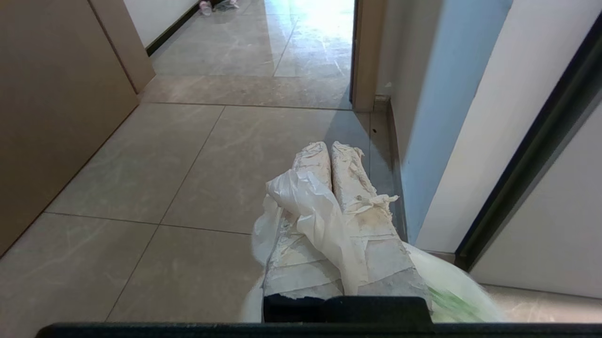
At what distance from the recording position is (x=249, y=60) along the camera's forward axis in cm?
162.1

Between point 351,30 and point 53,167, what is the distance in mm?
1626

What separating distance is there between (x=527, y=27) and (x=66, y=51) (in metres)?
1.273

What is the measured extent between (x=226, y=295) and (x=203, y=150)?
57.0 centimetres

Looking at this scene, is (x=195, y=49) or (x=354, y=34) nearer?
(x=354, y=34)

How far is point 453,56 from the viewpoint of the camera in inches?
20.55

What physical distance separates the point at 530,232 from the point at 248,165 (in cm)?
80.4

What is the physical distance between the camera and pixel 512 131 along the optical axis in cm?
46.0

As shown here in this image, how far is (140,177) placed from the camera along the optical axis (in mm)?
1051

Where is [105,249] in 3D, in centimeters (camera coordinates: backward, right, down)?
(-85.8, -55.7, 22.6)

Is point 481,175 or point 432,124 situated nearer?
point 481,175

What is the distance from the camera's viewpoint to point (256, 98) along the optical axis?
1.357 m

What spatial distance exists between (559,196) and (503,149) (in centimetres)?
11.4

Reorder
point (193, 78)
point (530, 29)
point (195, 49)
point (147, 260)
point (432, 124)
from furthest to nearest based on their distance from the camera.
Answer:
point (195, 49) > point (193, 78) > point (147, 260) > point (432, 124) > point (530, 29)

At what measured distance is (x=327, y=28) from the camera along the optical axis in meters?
1.851

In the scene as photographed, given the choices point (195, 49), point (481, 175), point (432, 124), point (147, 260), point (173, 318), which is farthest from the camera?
point (195, 49)

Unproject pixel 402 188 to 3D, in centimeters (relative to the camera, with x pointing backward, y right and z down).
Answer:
(-86.2, 29.1, 5.1)

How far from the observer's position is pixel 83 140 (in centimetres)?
110.0

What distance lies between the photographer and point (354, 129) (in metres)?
1.164

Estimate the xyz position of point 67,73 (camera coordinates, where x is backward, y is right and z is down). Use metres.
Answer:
(-1.026, -0.793, -0.330)

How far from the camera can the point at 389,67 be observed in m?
1.098

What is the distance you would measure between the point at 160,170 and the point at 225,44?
102.1cm

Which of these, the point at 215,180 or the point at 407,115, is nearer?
the point at 407,115
